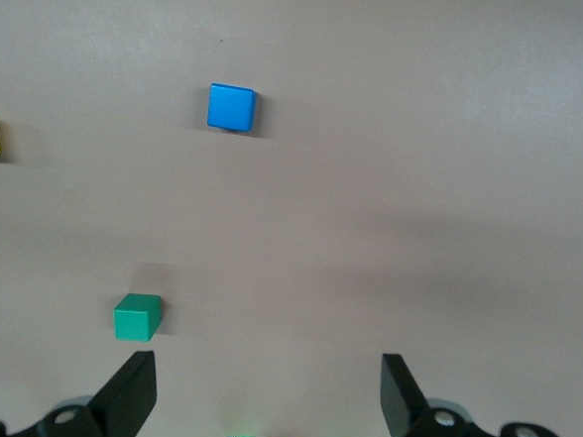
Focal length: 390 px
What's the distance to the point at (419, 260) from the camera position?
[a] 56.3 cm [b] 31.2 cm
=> [a] 56.3 cm
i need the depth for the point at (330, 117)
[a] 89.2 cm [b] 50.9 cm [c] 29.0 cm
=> [b] 50.9 cm
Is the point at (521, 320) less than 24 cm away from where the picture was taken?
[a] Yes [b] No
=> [b] No
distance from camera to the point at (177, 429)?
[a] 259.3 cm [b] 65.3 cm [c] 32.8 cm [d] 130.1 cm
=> [b] 65.3 cm
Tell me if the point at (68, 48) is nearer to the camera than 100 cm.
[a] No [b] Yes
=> [b] Yes
